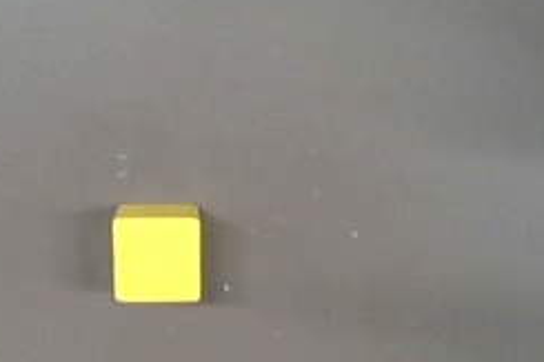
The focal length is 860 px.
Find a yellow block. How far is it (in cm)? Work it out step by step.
Pixel: (156, 236)
Opposite edges: (157, 205), (157, 303)
Apparent span = 303 - 205 = 98 px
Physical span ≈ 5.7 cm
Depth = focal length * physical span / apparent span = 860 * 5.7 / 98 = 50.0 cm
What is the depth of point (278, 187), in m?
0.53
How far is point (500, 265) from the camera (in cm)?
53.1
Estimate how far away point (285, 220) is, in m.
0.54
